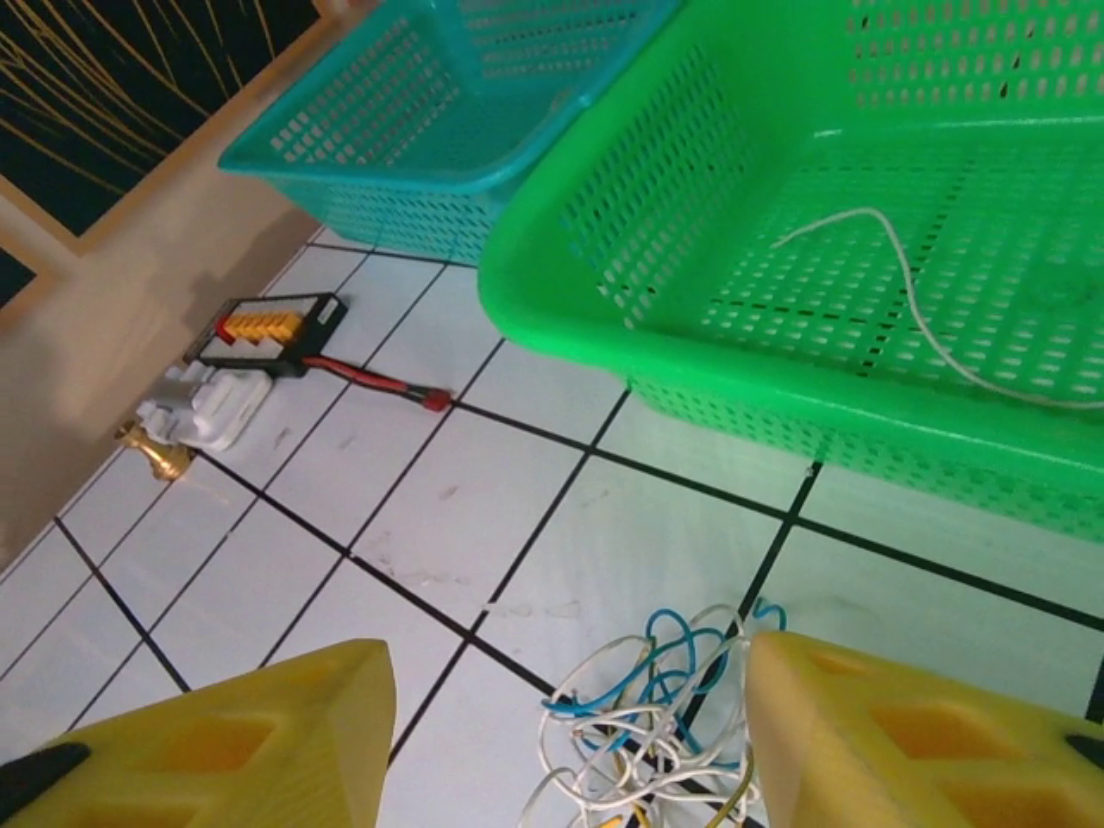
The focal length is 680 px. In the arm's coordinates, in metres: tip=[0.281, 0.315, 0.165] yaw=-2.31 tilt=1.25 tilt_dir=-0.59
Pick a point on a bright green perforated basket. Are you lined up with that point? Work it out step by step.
Bright green perforated basket: pixel (725, 156)
Going straight down, the gripper lands: below the image
Error right in the image ~ 0.049 m
Error up in the image ~ 0.303 m
Image right, in the arm's axes = (cos(yaw), sin(yaw)) = (cos(-2.31), sin(-2.31)) = (-0.674, -0.739)
Image up, in the arm's axes = (-sin(yaw), cos(yaw)) = (0.739, -0.674)
Move = error right * image right + error up * image up = 0.049 * (-0.674, -0.739) + 0.303 * (0.739, -0.674) = (0.191, -0.240) m
Target = tip + move = (0.281, 0.315) + (0.191, -0.240) = (0.472, 0.075) m
Length of the move = sqrt(0.191**2 + (-0.240)**2) = 0.307 m
Lined up (within 0.02 m)? 0.307 >= 0.02, so no
